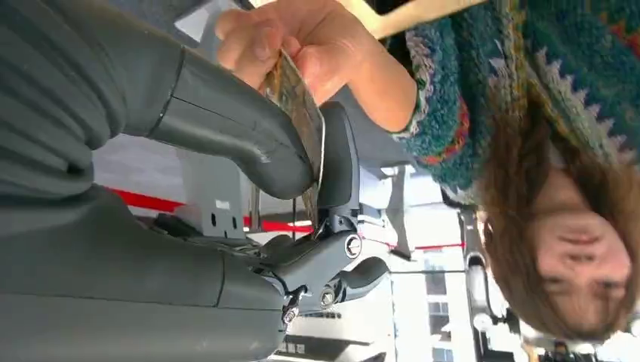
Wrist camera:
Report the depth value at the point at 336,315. Approximately 511.8 centimetres.
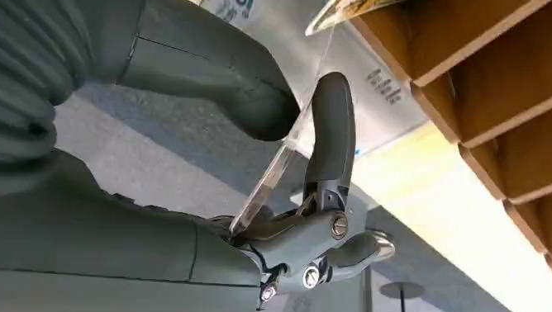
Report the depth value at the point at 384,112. Approximately 18.3 centimetres.
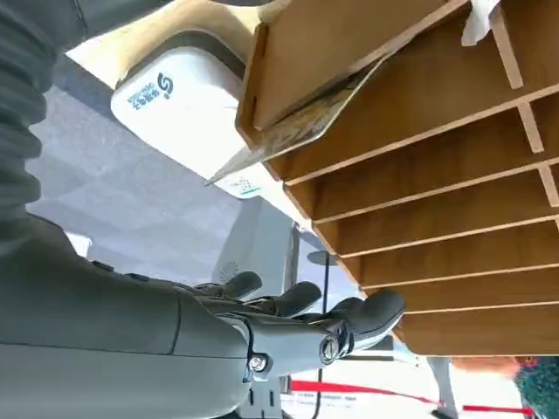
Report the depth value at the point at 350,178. Approximately 18.5 centimetres.
